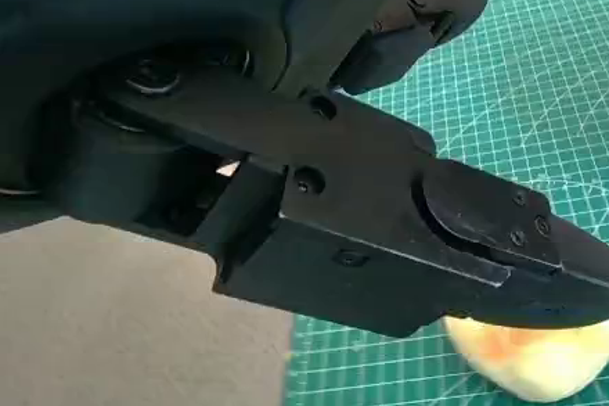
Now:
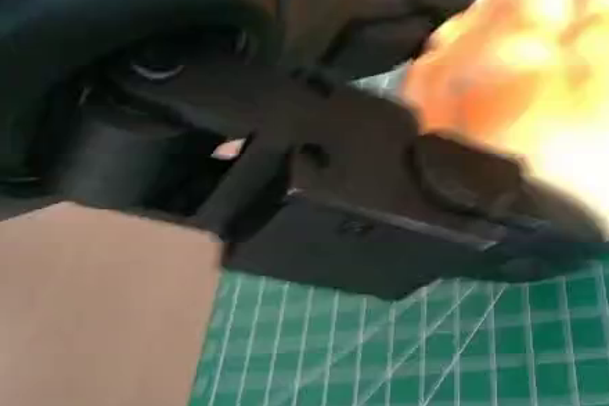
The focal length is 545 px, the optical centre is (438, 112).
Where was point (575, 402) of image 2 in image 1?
out of view
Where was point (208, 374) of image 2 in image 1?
out of view
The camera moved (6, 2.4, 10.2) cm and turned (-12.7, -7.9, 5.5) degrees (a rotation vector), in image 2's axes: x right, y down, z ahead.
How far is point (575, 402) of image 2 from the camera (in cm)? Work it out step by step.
In image 1: out of view, so can't triangulate
Depth by eye ≈ 12.0 cm
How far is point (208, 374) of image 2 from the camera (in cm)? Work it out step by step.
In image 1: out of view, so can't triangulate
Depth by eye ≈ 16.3 cm
